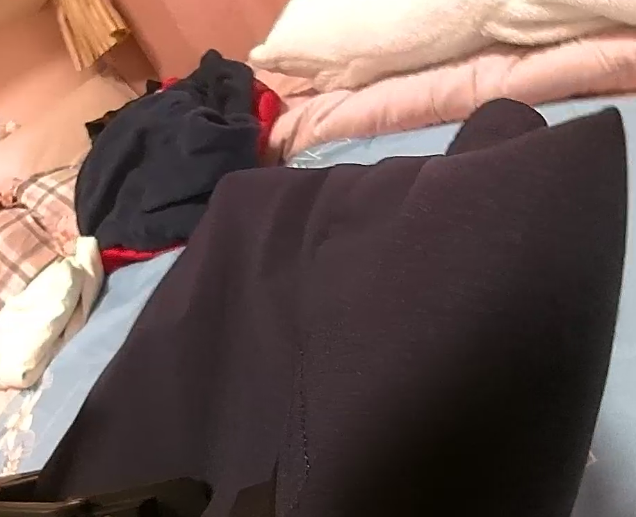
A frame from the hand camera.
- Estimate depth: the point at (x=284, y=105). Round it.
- Around 0.64 meters.
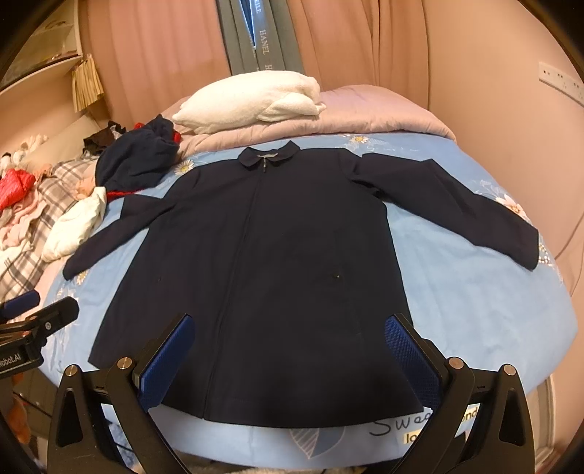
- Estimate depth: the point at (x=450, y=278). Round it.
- Around 0.27 meters.
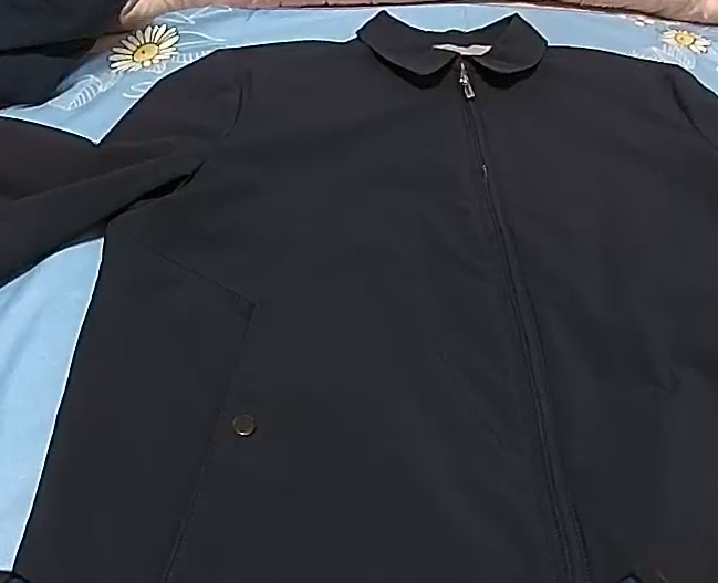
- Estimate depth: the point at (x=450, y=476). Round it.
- Around 0.31 meters.
